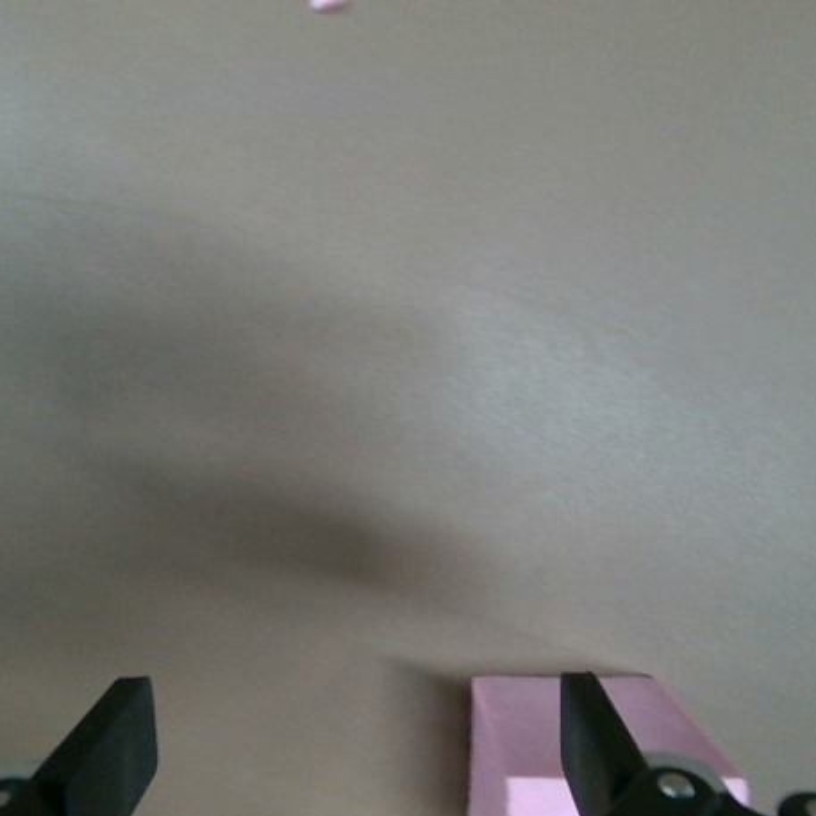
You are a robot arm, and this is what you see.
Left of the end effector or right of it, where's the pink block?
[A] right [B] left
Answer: [A]
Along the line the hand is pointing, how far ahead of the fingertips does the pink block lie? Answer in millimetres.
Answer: 7 millimeters.
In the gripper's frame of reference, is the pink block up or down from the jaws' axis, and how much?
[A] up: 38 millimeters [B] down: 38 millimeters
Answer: [B]
